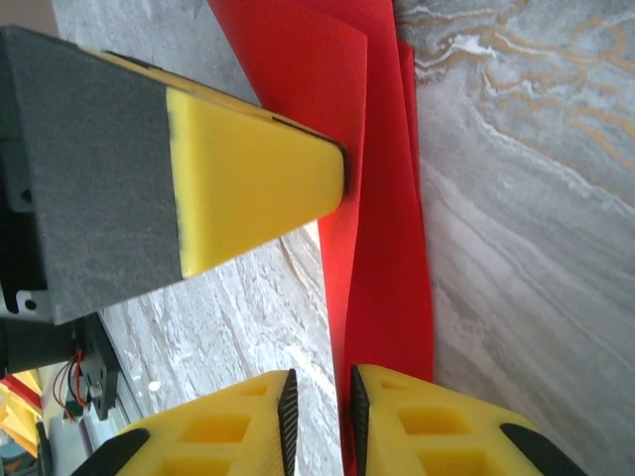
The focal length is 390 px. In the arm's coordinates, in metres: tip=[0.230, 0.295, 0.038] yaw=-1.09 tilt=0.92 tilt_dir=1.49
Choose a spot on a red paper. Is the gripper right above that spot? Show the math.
Red paper: at (322, 63)
Where the gripper would land: (352, 374)
Gap right in the image ≈ -0.011 m
Gap up in the image ≈ 0.086 m
Image right, in the arm's axes = (cos(yaw), sin(yaw)) = (cos(-1.09), sin(-1.09)) = (0.462, -0.887)
Image up, in the arm's axes = (-sin(yaw), cos(yaw)) = (0.887, 0.462)
Move = gap right × image right + gap up × image up = -0.011 × (0.462, -0.887) + 0.086 × (0.887, 0.462) = (0.071, 0.049) m
Goal = tip + move = (0.230, 0.295) + (0.071, 0.049) = (0.301, 0.344) m
Length of the move = √(0.071² + 0.049²) = 0.086 m
Lined up (within 0.02 m)? 0.086 ≥ 0.02, so no
